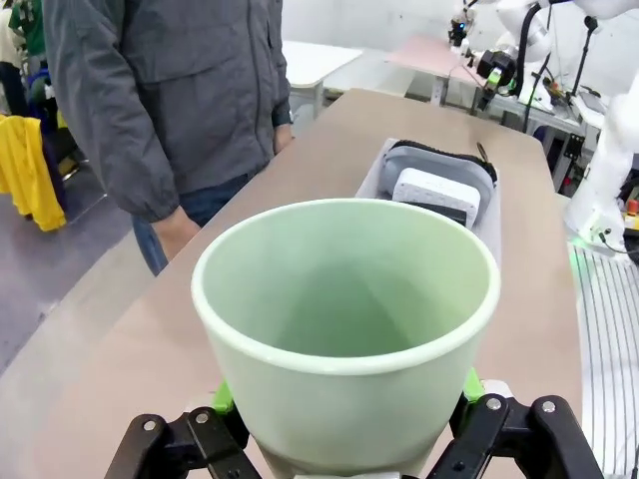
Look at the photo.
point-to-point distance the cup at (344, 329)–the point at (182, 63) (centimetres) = 50
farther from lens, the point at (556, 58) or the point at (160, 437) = point at (556, 58)
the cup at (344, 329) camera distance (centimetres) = 14
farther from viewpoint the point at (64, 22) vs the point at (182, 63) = point at (182, 63)
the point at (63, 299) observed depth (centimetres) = 134
